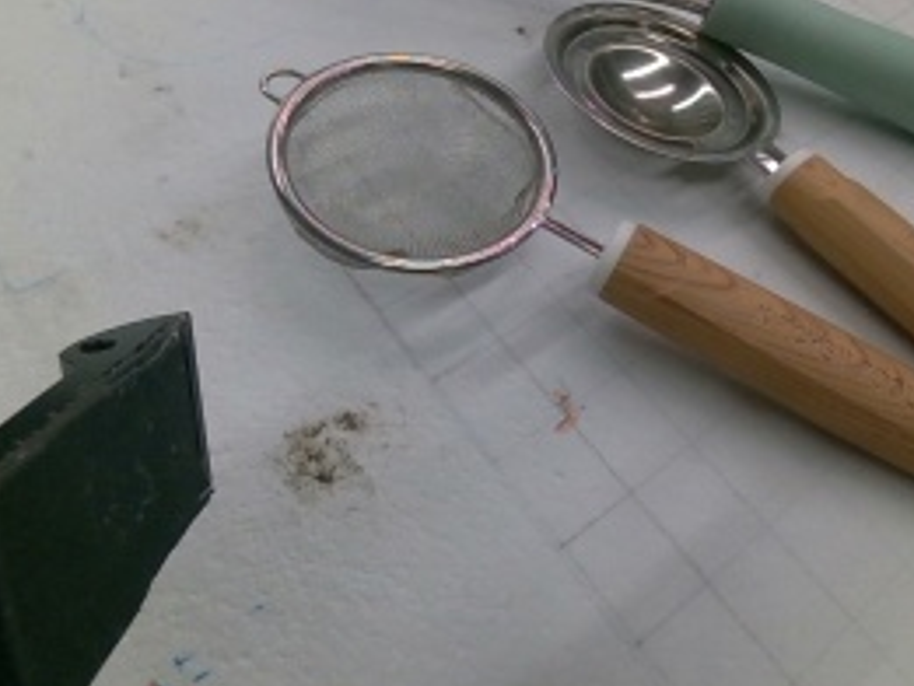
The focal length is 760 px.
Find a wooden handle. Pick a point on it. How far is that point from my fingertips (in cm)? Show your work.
Where the fingertips would meet: at (555, 354), depth ~ 11.4 cm
Wooden handle: at (796, 358), depth ~ 16.5 cm
Ahead = object depth - fingertip depth = 16.5 - 11.4 = 5.1 cm
Right of the fingertips ~ 5.7 cm
Down from the fingertips ~ 0.5 cm
Total distance = sqrt(ahead**2 + right**2 + down**2) = sqrt(5.1**2 + 5.7**2 + 0.5**2) = 7.7 cm
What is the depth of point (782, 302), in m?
0.172
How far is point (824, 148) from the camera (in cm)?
23.3
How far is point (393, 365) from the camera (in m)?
0.180
